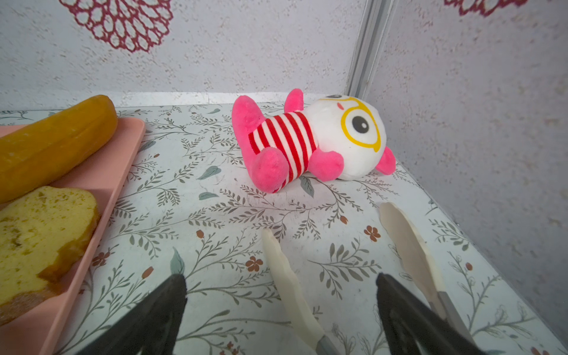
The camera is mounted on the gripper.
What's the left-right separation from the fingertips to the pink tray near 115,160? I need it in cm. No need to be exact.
I'd say 22 centimetres left.
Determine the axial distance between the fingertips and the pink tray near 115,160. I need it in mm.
The pink tray near 115,160: 184 millimetres.
